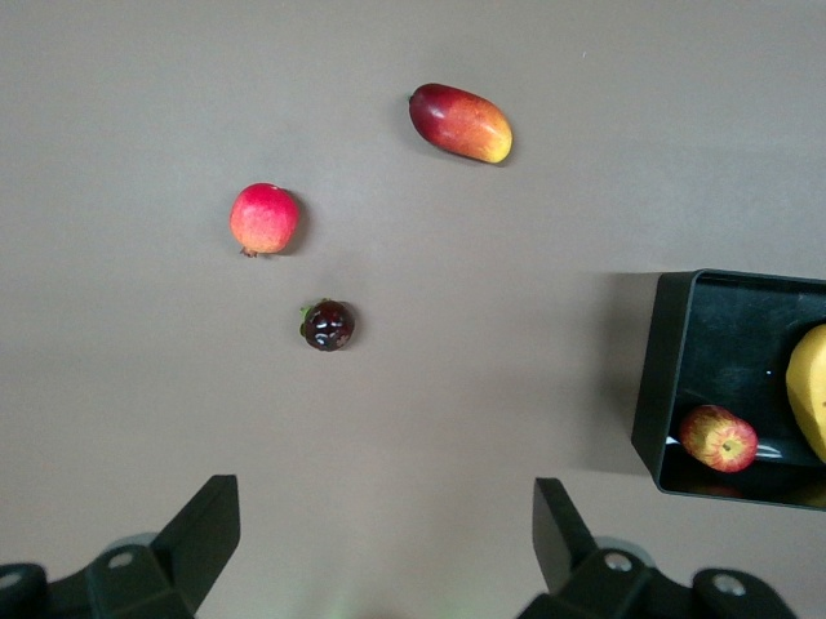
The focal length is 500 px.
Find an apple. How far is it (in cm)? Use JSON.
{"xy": [720, 437], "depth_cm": 55.3}
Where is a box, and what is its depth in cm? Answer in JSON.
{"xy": [652, 386], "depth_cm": 57.7}
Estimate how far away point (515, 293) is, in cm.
61.0
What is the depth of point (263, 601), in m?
0.692
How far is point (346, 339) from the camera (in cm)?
59.9
